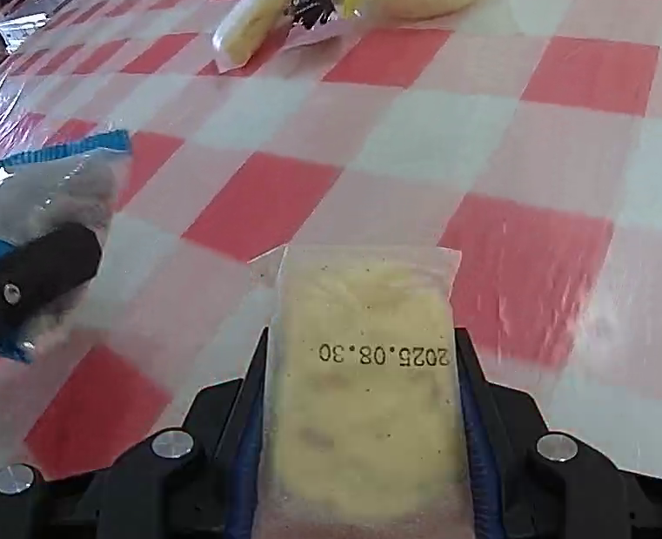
Is the yellow pastry at [367, 383] set back farther from the camera than the spot at [168, 22]? Not visible? Then just say "null".
no
Depth reading at the spot at [219, 435], in cm? Just the number.
8.8
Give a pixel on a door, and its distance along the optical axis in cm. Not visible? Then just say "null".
null
